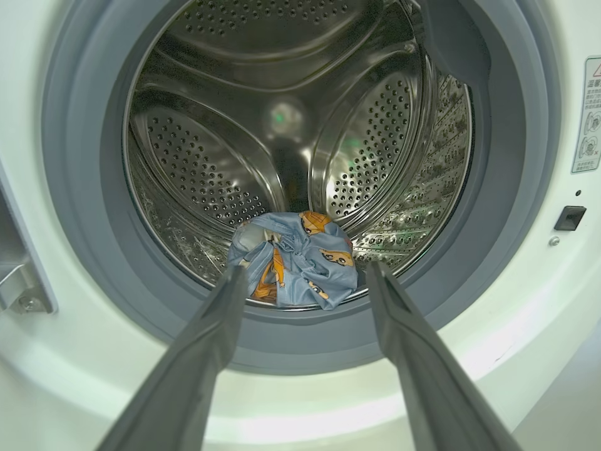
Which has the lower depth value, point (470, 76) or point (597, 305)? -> Point (470, 76).
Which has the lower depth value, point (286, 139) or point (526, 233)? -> Point (526, 233).
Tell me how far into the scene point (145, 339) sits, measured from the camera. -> 23.7 cm.
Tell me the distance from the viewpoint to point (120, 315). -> 22.1 cm.
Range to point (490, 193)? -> 24.8 cm.
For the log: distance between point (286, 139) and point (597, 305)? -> 44.1 cm.
